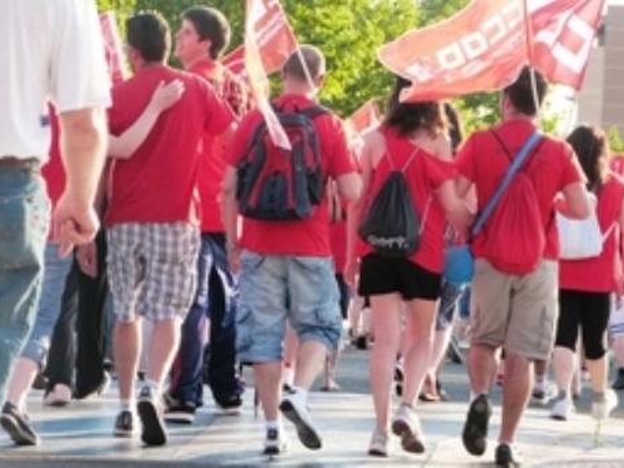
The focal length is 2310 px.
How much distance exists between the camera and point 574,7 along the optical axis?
12697 millimetres

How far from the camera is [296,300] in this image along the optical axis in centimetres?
1000

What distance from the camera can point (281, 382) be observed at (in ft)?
33.1

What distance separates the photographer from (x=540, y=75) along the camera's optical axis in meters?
11.0

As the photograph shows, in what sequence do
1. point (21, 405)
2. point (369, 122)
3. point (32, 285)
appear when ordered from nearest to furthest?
point (32, 285)
point (21, 405)
point (369, 122)

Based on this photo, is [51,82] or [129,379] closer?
[51,82]

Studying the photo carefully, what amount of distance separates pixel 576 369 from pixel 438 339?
2.58 metres

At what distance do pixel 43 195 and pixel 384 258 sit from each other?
502 centimetres

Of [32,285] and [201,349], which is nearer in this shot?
[32,285]

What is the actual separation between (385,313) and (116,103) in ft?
5.05

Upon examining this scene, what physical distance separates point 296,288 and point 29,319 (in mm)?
4642

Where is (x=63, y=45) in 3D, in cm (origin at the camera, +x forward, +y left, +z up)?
(543, 58, 44)

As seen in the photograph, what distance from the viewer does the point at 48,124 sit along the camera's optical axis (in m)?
5.59

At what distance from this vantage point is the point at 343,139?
10.0 m

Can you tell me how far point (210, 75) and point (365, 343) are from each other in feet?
48.4

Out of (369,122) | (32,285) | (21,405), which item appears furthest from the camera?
(369,122)

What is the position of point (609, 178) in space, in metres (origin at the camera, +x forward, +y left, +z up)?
(14.02, -1.81, 0.34)

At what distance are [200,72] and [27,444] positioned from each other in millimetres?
2365

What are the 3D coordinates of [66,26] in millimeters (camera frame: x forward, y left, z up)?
(5428, 578, 488)

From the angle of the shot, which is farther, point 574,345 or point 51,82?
point 574,345

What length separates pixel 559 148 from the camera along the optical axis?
1036cm

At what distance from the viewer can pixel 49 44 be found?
214 inches

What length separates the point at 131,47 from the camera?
10.6m
